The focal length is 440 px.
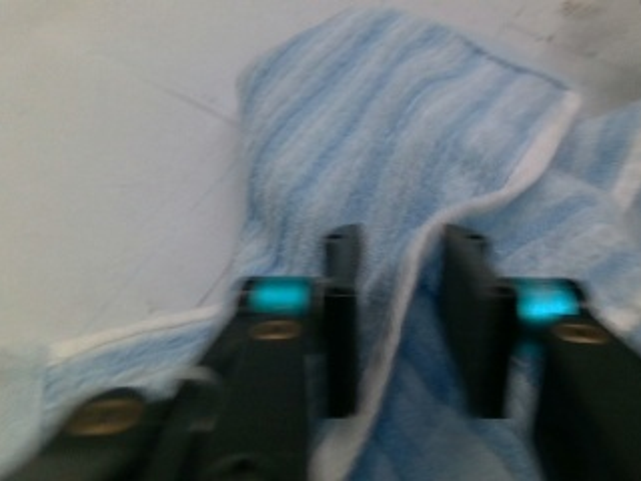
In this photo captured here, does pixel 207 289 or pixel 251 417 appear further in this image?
pixel 207 289

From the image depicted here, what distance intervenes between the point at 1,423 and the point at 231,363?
0.271ft

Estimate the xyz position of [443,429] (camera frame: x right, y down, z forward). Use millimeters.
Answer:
(30, 46, 102)

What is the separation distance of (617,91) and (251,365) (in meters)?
0.223

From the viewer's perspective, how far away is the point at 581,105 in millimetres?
192

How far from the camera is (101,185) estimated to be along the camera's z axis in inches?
6.71

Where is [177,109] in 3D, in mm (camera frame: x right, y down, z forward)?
(-60, -56, 190)

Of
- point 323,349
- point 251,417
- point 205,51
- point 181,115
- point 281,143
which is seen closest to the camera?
point 251,417

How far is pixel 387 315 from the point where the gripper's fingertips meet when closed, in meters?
0.013

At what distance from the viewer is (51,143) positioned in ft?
0.594

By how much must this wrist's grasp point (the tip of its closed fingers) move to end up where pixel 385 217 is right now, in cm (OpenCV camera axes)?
(0.1, -1.5, 2.3)

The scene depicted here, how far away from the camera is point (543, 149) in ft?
0.514

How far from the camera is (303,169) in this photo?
0.148 metres

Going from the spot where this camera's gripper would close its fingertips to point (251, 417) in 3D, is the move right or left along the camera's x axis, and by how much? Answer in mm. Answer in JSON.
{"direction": "left", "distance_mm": 28}

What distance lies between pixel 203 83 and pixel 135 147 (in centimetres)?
4.3

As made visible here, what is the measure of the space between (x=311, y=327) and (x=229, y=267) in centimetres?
8.1

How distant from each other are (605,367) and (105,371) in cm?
11.2

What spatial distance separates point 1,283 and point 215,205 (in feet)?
0.237

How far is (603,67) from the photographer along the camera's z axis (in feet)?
0.675

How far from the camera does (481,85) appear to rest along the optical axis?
17.9cm

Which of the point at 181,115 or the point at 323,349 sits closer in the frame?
the point at 323,349

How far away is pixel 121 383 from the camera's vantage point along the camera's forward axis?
4.42 inches

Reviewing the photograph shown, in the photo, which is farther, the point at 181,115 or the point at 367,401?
the point at 181,115

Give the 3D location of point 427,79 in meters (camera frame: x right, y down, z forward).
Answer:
(0.044, -0.066, 0.174)

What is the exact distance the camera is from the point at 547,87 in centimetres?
18.5

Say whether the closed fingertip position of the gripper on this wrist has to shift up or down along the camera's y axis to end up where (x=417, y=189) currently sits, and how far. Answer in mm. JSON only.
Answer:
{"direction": "up", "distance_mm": 24}

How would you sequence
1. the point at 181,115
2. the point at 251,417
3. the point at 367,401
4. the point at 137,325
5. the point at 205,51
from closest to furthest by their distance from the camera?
the point at 251,417 → the point at 367,401 → the point at 137,325 → the point at 181,115 → the point at 205,51
